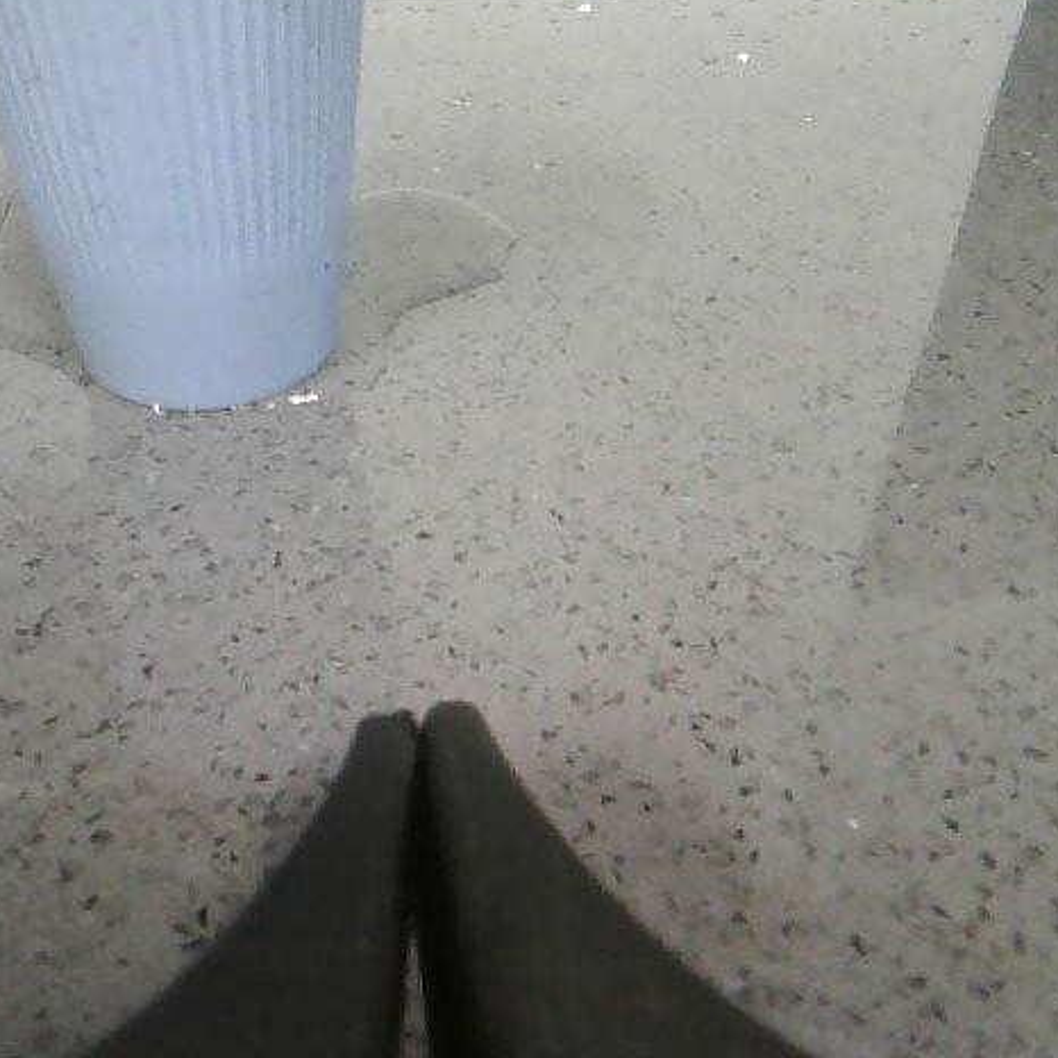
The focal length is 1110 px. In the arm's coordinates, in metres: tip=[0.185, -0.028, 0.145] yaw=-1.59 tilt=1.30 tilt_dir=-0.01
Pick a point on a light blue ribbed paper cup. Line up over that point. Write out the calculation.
Light blue ribbed paper cup: at (173, 105)
Spot straight below the gripper: (446, 955)
Offset right in the image ≈ -0.034 m
Offset up in the image ≈ 0.092 m
Image right, in the arm's axes = (cos(yaw), sin(yaw)) = (cos(-1.59), sin(-1.59)) = (-0.019, -1.000)
Image up, in the arm's axes = (-sin(yaw), cos(yaw)) = (1.000, -0.019)
Move = offset right × image right + offset up × image up = -0.034 × (-0.019, -1.000) + 0.092 × (1.000, -0.019) = (0.093, 0.032) m
Target = tip + move = (0.185, -0.028) + (0.093, 0.032) = (0.278, 0.004) m
Distance to move = √(0.093² + 0.032²) = 0.098 m
Already lined up (within 0.02 m)? 0.098 ≥ 0.02, so no
